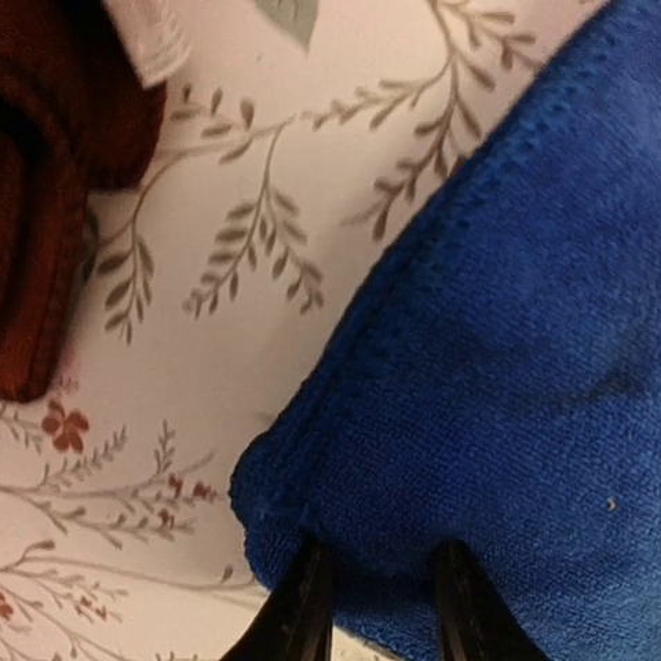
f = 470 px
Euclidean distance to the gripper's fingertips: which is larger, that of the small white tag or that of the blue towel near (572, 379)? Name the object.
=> small white tag
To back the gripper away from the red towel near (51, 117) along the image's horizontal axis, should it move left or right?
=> right
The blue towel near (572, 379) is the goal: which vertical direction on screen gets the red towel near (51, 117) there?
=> down
